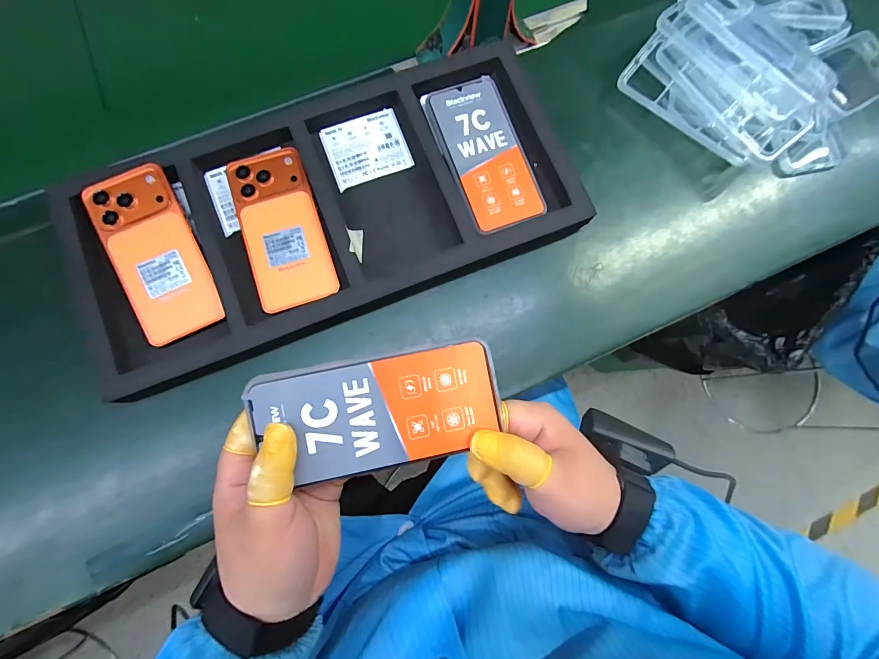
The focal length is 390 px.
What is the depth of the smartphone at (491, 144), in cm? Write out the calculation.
Edges: (455, 86), (514, 224)
Real size parallel to the image plane ~ 15.4 cm
Size in pixels = sqrt((514 - 455)**2 + (224 - 86)**2) = 150 px
Distance = focal length * real size / size in pixels = 390 * 15.4 / 150 = 40.0 cm
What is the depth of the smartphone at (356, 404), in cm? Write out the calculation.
Edges: (254, 436), (497, 389)
Real size parallel to the image plane ~ 16.7 cm
Size in pixels = sqrt((497 - 254)**2 + (436 - 389)**2) = 248 px
Distance = focal length * real size / size in pixels = 390 * 16.7 / 248 = 26.3 cm
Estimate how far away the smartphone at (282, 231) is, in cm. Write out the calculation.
Edges: (258, 154), (303, 304)
Real size parallel to the image plane ~ 15.4 cm
Size in pixels = sqrt((303 - 258)**2 + (304 - 154)**2) = 157 px
Distance = focal length * real size / size in pixels = 390 * 15.4 / 157 = 38.3 cm
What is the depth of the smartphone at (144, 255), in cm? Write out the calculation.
Edges: (116, 175), (191, 334)
Real size parallel to the image plane ~ 16.3 cm
Size in pixels = sqrt((191 - 116)**2 + (334 - 175)**2) = 176 px
Distance = focal length * real size / size in pixels = 390 * 16.3 / 176 = 36.1 cm
